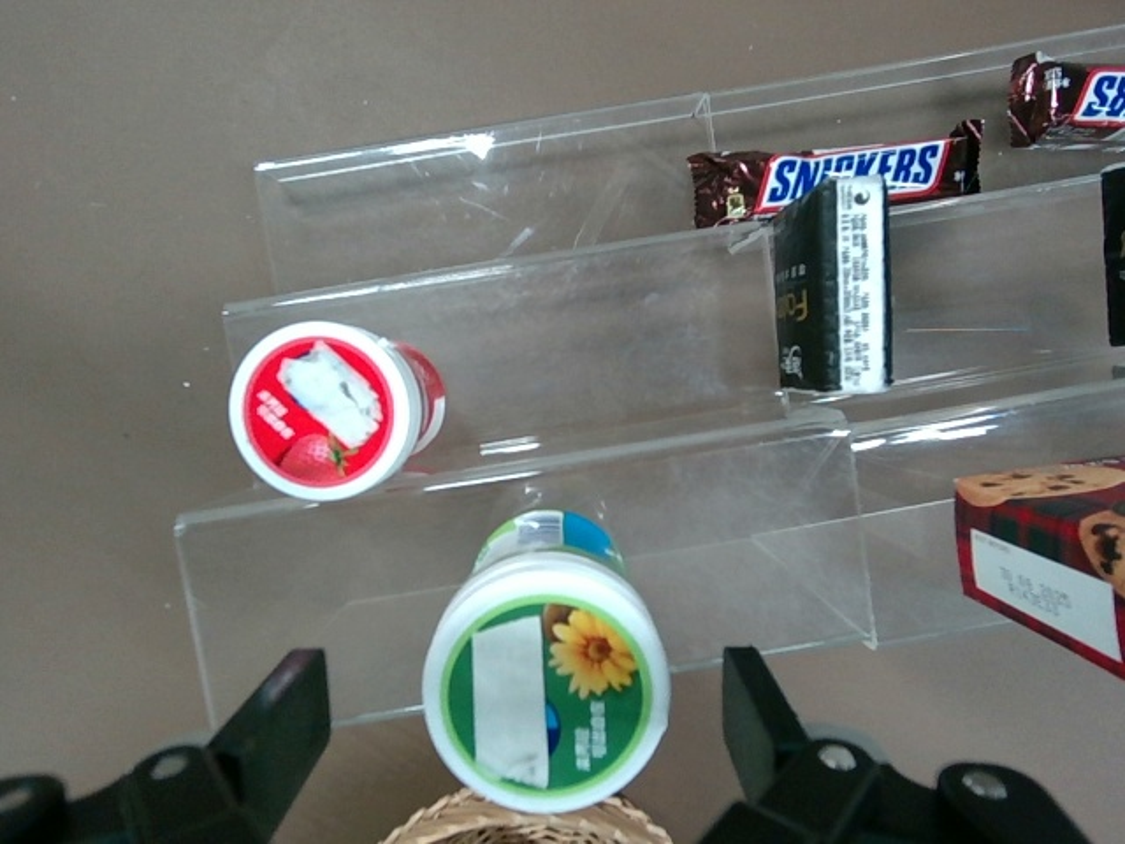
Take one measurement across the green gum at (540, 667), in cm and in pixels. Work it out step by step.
Actual size ~ 5.3 cm
Edges: (426, 725), (649, 613)
Apparent size = sqrt((649 - 426)**2 + (725 - 613)**2) = 250 px
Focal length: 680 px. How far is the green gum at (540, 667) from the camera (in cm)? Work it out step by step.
Distance = focal length * actual size / apparent size = 680 * 5.3 / 250 = 14.4 cm
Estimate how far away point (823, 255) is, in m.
0.234
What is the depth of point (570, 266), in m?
0.288
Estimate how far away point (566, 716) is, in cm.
14.3
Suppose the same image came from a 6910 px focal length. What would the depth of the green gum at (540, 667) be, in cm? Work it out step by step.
Distance = focal length * actual size / apparent size = 6910 * 5.3 / 250 = 146.5 cm
